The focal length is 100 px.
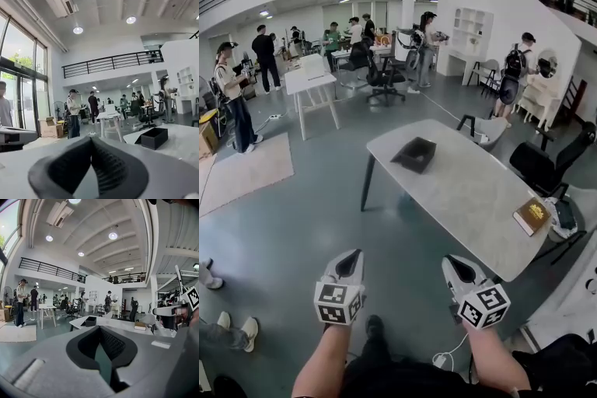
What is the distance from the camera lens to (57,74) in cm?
505.5

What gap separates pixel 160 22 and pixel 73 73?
7.15 m

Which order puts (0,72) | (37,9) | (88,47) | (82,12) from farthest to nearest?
(88,47)
(82,12)
(37,9)
(0,72)

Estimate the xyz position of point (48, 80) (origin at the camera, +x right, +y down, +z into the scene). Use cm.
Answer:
(-257.2, -93.6, 448.7)

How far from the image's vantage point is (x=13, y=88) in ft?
8.25

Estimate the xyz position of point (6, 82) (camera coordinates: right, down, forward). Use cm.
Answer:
(-285.7, -44.3, 226.2)

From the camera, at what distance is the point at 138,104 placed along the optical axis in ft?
11.86

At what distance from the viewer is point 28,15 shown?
245.6 cm

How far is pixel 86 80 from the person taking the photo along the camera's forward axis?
17.953 feet

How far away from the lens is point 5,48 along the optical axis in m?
2.12

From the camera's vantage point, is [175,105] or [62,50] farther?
[62,50]

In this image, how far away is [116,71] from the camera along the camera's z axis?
535.8 cm

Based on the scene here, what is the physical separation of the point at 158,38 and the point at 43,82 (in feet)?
28.85

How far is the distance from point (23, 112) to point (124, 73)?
512.9cm

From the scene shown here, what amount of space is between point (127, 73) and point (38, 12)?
5.56 metres

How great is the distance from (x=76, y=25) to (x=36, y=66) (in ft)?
11.94

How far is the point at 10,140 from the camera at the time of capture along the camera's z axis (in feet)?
0.55

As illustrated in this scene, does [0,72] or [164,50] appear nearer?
[0,72]

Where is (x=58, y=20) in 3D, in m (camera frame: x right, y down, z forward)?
(-2.275, -4.484, 4.253)

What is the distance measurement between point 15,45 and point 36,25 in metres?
1.47

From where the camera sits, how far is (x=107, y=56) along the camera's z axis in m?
5.57

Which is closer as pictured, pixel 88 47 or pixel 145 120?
pixel 145 120

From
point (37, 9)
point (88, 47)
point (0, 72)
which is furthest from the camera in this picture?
point (88, 47)
